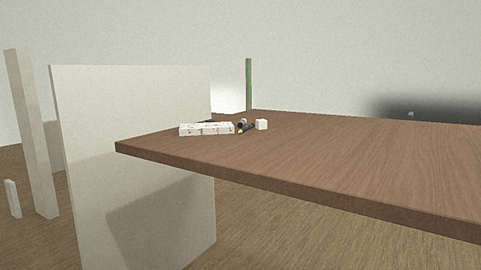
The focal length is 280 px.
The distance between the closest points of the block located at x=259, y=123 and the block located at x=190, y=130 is 76 millimeters.
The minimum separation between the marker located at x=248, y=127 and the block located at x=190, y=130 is 12 millimeters.
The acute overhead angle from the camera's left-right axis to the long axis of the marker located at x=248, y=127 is 67°.
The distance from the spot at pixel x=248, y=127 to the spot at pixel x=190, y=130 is 177 millimeters.
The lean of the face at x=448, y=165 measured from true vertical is 90°.
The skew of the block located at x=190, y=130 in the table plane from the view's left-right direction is 9°.
